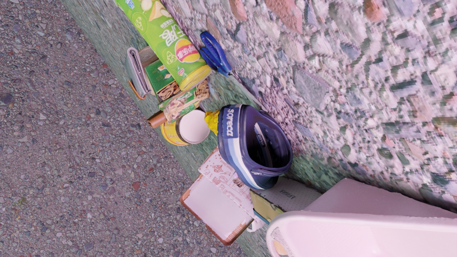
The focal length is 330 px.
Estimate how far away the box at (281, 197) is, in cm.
58.4
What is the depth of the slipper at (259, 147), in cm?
52.2
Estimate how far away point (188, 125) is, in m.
0.850
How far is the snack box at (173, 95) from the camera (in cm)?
71.1
